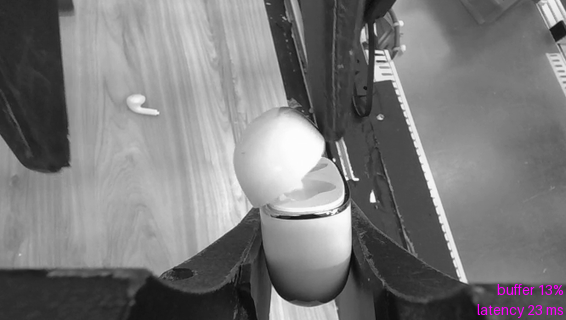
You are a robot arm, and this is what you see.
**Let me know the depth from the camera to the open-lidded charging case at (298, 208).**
About 8.0cm

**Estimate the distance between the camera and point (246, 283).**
About 7.2cm

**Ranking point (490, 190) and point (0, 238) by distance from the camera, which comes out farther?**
Point (490, 190)

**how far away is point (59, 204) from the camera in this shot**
About 32.9cm

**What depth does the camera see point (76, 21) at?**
About 39.3cm

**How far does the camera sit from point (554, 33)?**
About 63.5cm

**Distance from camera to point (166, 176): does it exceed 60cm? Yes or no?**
No

